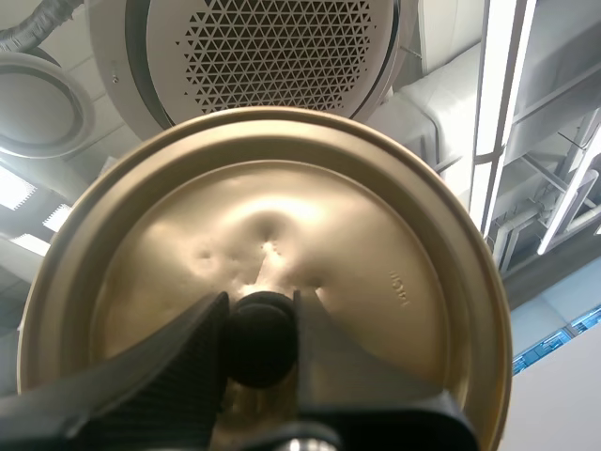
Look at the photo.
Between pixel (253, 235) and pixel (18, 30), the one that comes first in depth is pixel (253, 235).
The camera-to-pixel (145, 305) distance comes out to 5.7 inches.
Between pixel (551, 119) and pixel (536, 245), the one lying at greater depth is pixel (536, 245).
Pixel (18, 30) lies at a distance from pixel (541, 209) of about 177.8 inches.
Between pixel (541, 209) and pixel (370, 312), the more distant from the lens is pixel (541, 209).
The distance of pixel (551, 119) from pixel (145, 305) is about 106.9 inches.
